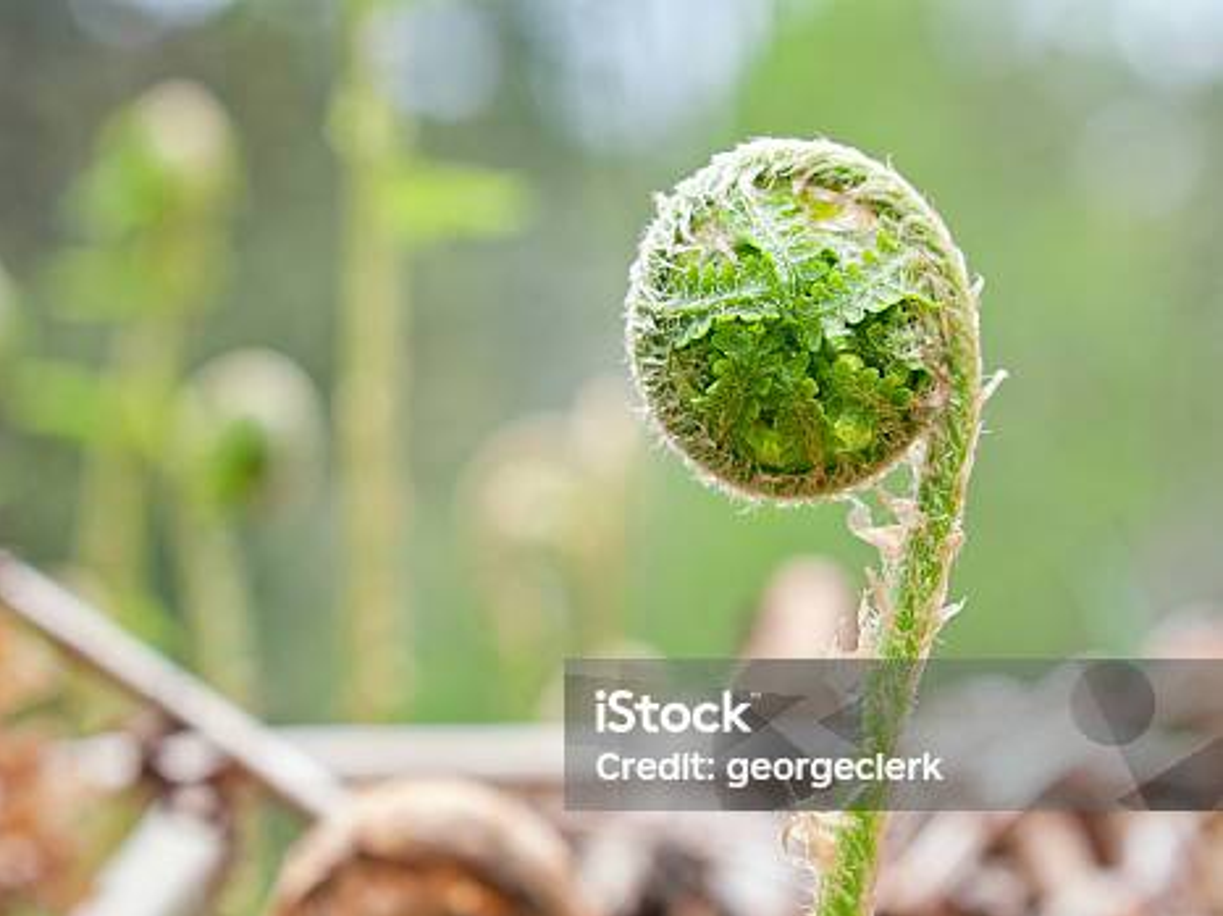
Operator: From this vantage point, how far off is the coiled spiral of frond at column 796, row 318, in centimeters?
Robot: I'd say 29.0 cm.
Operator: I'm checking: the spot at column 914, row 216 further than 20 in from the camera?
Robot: no
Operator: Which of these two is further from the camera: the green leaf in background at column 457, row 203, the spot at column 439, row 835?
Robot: I'd go with the green leaf in background at column 457, row 203.
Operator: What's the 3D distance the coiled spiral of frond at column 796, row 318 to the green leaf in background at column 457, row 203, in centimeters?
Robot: Looks like 26.2 cm.
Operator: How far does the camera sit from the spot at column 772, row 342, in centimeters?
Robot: About 29.1 cm.
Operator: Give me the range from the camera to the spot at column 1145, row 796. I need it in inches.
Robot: I'd say 18.4 in.
